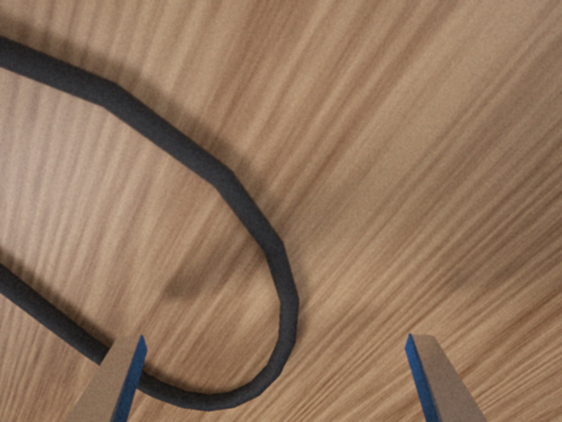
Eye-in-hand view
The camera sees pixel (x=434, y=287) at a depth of 134 mm.
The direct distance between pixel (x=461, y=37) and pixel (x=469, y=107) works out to 17 mm.
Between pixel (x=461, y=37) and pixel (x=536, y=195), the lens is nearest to pixel (x=461, y=37).
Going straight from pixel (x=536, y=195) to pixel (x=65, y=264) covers 138 mm.
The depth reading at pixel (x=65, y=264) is 123 mm.
